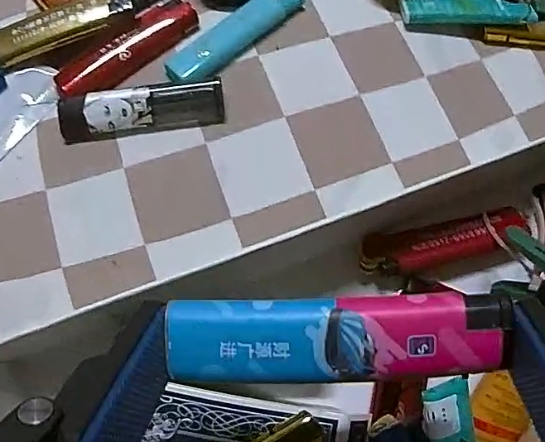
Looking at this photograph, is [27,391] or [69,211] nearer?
[27,391]

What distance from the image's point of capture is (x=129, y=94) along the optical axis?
0.735 feet

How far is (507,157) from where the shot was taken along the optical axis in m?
0.185

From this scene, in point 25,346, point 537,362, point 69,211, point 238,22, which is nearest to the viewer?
point 537,362

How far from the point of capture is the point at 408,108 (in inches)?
9.63

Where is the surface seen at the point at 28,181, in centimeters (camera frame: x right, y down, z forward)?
(-11.7, -1.6, 22.3)

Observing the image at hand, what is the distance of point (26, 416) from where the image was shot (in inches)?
2.93

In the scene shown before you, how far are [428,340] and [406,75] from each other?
0.598 feet

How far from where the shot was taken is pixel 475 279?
21.8cm

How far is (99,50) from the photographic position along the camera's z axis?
23.7cm

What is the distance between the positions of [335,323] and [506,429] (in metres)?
0.130

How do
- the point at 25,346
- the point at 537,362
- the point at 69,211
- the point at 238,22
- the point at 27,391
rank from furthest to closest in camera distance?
1. the point at 238,22
2. the point at 69,211
3. the point at 27,391
4. the point at 25,346
5. the point at 537,362

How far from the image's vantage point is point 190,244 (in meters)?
0.218

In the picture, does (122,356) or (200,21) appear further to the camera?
(200,21)

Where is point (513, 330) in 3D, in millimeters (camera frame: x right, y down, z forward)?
(52, 25, 101)

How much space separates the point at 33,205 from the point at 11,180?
0.019 metres

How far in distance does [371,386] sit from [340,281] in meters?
0.047

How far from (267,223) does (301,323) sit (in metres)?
0.118

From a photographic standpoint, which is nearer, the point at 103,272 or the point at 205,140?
the point at 103,272

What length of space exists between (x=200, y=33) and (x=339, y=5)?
7.8 centimetres

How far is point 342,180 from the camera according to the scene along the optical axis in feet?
0.756

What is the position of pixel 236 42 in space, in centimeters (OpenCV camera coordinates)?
(-1.9, -8.8, 24.3)

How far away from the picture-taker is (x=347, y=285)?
0.214m
